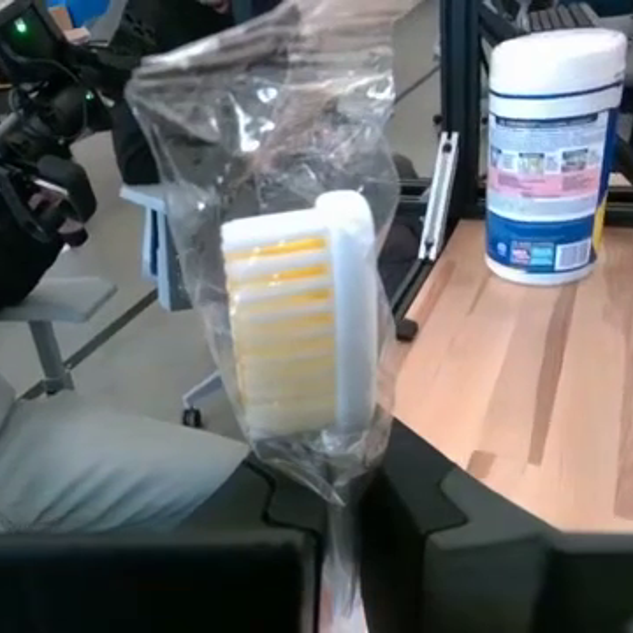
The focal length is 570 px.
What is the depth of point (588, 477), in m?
0.363
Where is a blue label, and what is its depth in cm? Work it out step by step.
Position in the image: (533, 247)
Opposite edges: (540, 273), (542, 222)
Apparent size = √((542 - 540)² + (273 - 222)²) = 51 px
True size ≈ 5.0 cm
Depth = focal length · true size / apparent size = 570 · 5.0 / 51 = 55.9 cm
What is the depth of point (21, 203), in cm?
54.1
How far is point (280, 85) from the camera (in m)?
0.085
